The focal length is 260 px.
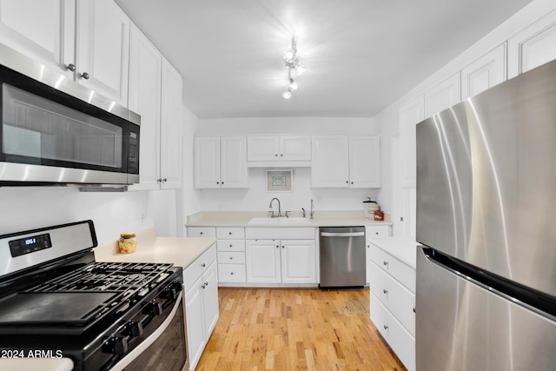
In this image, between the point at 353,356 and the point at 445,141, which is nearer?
the point at 445,141

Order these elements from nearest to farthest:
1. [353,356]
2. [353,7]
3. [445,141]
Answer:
[445,141] < [353,7] < [353,356]

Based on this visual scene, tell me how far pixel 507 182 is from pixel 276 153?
2989 millimetres

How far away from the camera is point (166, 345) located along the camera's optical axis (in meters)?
1.31

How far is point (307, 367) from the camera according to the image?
1908mm

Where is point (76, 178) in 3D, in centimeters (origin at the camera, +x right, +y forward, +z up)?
(-79, 101, 3)

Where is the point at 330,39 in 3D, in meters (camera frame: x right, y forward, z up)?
(0.36, 1.76, 1.00)

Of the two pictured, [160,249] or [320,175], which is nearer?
[160,249]

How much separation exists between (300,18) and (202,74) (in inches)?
44.3

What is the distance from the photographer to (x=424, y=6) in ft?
4.75

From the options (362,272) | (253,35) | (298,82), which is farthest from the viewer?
(362,272)

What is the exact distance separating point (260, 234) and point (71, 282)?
2.27 meters

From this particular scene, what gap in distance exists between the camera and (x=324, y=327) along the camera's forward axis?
96.3 inches

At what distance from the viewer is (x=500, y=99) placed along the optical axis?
30.0 inches

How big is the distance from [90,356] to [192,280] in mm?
1031

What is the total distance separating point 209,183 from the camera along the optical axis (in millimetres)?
3643

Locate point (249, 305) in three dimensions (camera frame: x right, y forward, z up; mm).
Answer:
(-322, 2928, -1369)

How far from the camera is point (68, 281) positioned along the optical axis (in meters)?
1.22

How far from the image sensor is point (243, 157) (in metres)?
3.62

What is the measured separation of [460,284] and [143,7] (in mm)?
2030

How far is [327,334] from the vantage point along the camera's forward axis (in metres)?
2.33

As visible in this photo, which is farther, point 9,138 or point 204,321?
point 204,321

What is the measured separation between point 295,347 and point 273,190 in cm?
219
